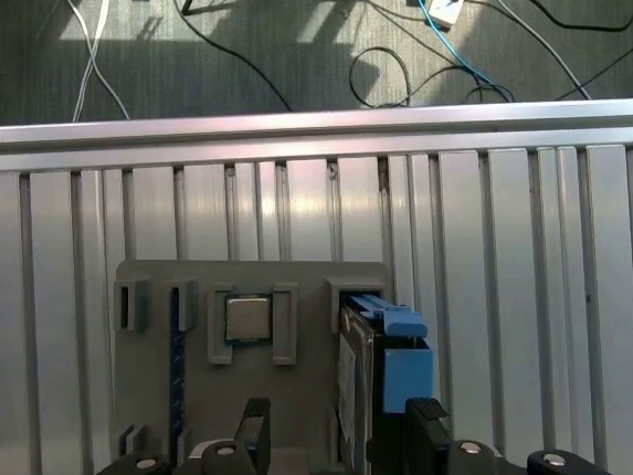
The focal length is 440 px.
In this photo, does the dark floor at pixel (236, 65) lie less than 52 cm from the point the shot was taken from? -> No.
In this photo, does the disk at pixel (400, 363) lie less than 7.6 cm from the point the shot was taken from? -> No.
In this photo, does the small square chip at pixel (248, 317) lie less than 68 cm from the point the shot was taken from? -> Yes.
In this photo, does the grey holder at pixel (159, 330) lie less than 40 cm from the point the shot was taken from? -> Yes.
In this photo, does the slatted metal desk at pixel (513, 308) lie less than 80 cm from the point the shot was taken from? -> Yes.
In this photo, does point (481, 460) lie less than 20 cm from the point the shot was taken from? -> Yes.
